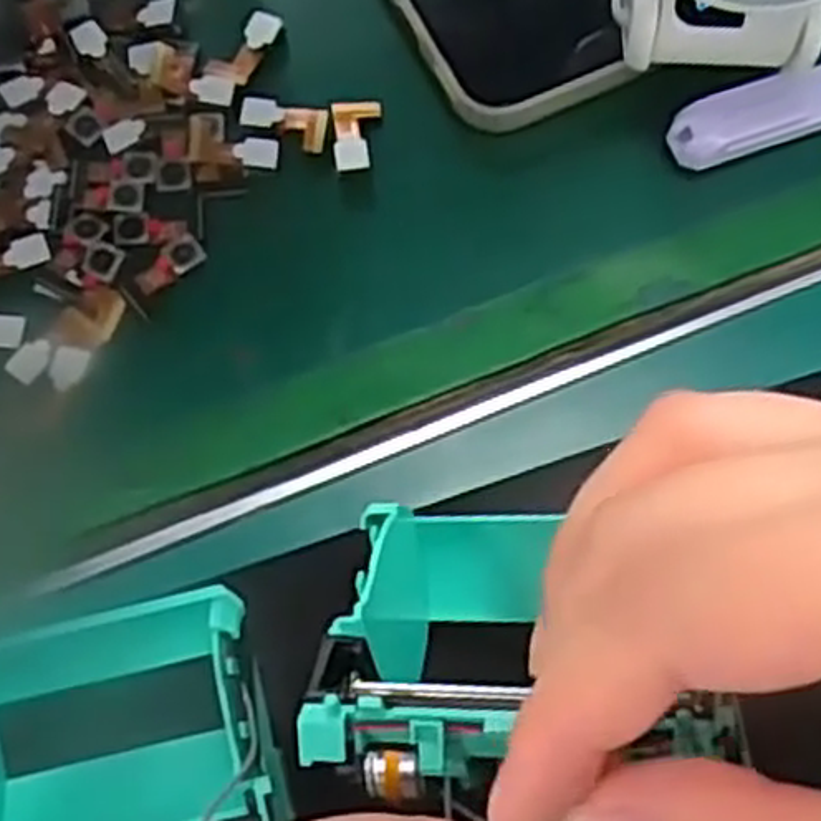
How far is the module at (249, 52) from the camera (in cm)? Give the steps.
Opposite edges: (270, 12), (224, 78)
Real size ≈ 2.1 cm
Apparent size = √((270 − 224)² + (78 − 12)²) = 80 px
Focal length ≈ 1130 px
Distance from the camera = focal length × real size ÷ apparent size = 1130 × 2.1 ÷ 80 = 29.7 cm
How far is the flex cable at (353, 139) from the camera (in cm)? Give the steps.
Opposite edges: (354, 101), (354, 171)
Real size ≈ 1.8 cm
Apparent size = 171 − 101 = 70 px
Distance from the camera = focal length × real size ÷ apparent size = 1130 × 1.8 ÷ 70 = 29.1 cm
